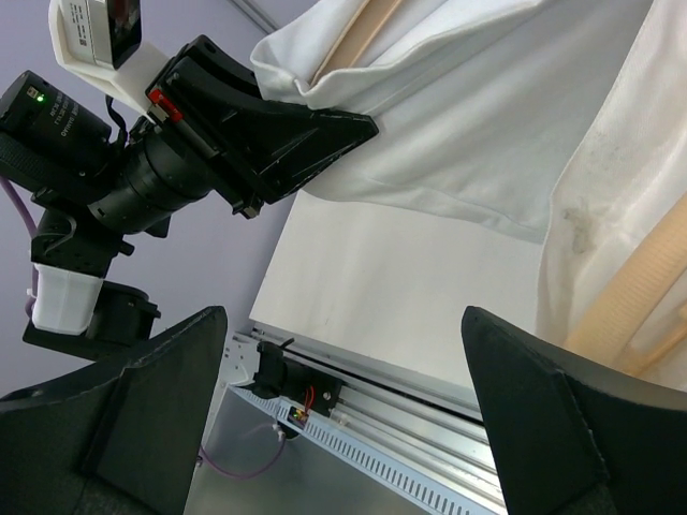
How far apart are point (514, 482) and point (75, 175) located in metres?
0.30

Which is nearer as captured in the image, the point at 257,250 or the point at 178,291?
the point at 178,291

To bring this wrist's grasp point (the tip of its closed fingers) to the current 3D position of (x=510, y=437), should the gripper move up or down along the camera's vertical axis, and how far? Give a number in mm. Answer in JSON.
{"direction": "down", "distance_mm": 26}

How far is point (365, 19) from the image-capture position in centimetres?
22.4

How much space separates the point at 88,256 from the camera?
33.4 centimetres

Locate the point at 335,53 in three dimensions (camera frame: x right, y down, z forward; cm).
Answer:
(-0.7, -11.7, 23.5)

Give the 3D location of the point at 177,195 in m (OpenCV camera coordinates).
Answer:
(-0.117, -0.046, 0.288)

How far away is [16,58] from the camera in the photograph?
0.72 m

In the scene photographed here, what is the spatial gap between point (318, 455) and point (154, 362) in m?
0.70

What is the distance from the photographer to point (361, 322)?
30.67 inches

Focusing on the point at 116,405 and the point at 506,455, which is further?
the point at 506,455

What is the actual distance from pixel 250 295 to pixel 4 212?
20.62 inches

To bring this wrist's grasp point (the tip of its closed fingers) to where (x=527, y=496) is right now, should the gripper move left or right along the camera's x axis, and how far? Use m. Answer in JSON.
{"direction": "right", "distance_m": 0.044}

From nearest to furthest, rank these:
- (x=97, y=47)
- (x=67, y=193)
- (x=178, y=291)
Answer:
(x=97, y=47) < (x=67, y=193) < (x=178, y=291)

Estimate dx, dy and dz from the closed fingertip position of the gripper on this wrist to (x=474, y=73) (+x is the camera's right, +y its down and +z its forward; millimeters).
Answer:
(71, -123, 79)

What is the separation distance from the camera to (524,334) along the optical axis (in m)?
0.11

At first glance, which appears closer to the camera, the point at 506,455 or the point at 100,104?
the point at 506,455

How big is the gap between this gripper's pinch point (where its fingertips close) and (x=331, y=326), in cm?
68.9

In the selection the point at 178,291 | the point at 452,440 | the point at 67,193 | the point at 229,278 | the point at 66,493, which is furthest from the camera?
the point at 229,278

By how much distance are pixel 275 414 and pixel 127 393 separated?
0.81 m

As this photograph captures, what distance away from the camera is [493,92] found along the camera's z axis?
234 mm

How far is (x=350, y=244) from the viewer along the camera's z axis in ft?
2.90

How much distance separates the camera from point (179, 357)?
11.0 cm

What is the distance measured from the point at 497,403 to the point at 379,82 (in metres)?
0.18

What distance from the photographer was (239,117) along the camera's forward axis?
9.73 inches

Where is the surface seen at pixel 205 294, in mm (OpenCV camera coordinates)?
(-335, 76, 989)

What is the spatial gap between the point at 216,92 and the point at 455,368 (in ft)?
1.67
